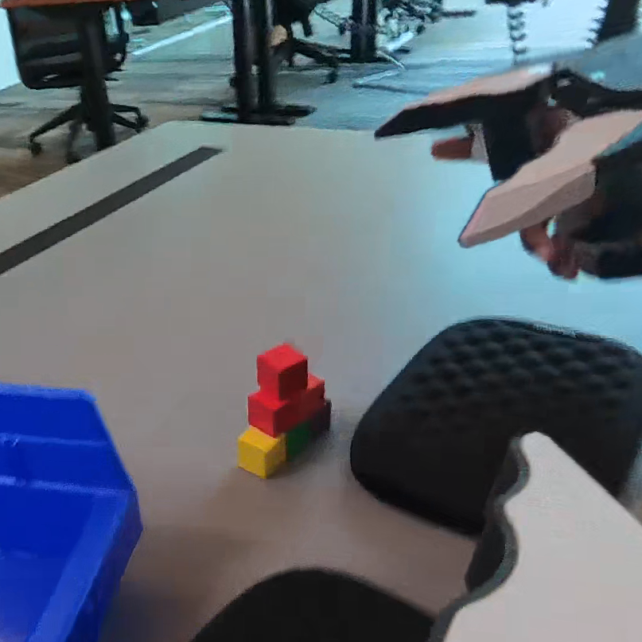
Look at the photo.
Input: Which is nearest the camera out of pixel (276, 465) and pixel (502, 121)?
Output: Pixel (276, 465) is closer.
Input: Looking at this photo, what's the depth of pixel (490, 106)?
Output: Roughly 41.5 cm from the viewpoint.
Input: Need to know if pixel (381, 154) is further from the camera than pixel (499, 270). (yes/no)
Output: Yes
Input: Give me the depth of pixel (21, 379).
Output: It's 44.2 cm away.
